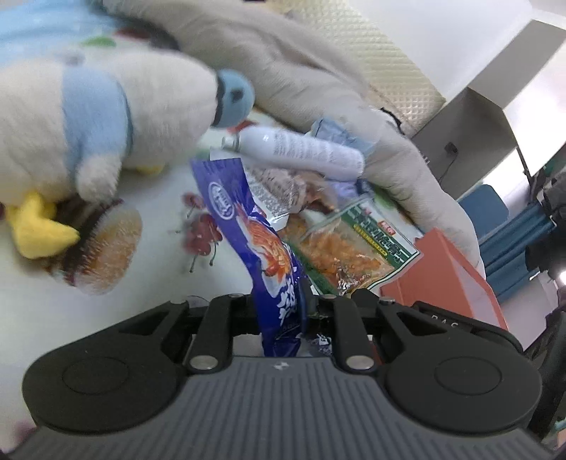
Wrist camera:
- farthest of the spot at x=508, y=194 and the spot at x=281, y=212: The spot at x=508, y=194
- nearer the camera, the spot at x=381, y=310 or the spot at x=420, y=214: The spot at x=381, y=310
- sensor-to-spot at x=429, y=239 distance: 34 centimeters
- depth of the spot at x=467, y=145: 171 centimeters
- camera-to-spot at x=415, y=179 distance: 64 centimeters
